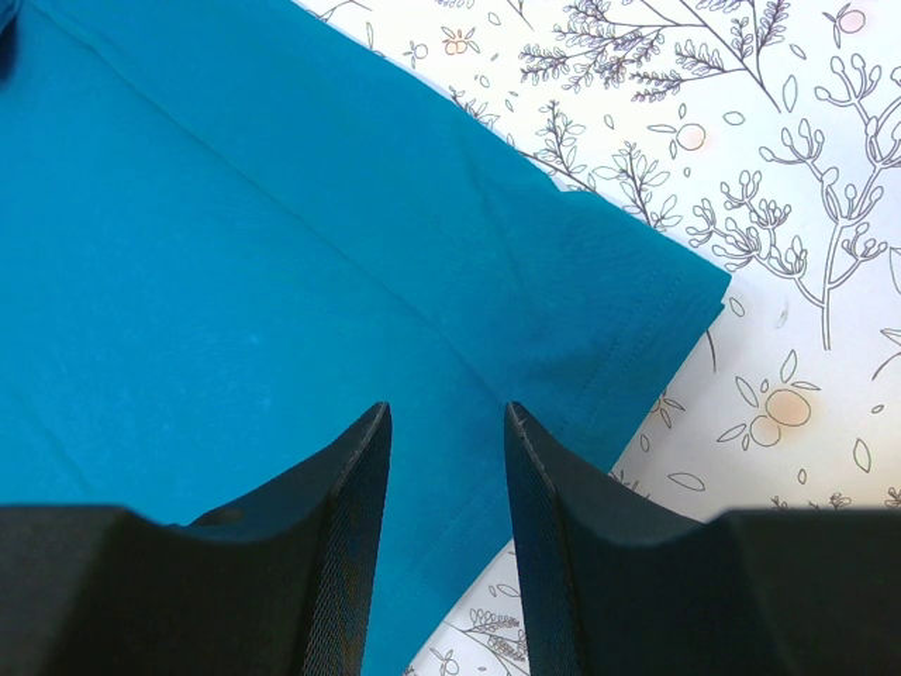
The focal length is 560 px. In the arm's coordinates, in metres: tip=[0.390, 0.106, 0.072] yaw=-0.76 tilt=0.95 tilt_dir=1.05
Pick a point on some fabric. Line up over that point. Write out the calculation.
Fabric: pixel (242, 261)
Where the gripper would land: (497, 402)
Offset right in the picture ≈ -0.114 m
Offset up in the picture ≈ 0.059 m
Picture right, in the arm's axes = (cos(yaw), sin(yaw)) = (cos(-0.76), sin(-0.76)) = (0.725, -0.689)
Picture up, in the arm's axes = (-sin(yaw), cos(yaw)) = (0.689, 0.725)
Move = offset right × picture right + offset up × picture up = -0.114 × (0.725, -0.689) + 0.059 × (0.689, 0.725) = (-0.042, 0.121) m
Target = tip + move = (0.390, 0.106) + (-0.042, 0.121) = (0.348, 0.227) m
Length of the move = √((-0.042)² + 0.121²) = 0.128 m
Lined up before moving (within 0.02 m)? 0.128 ≥ 0.02, so no
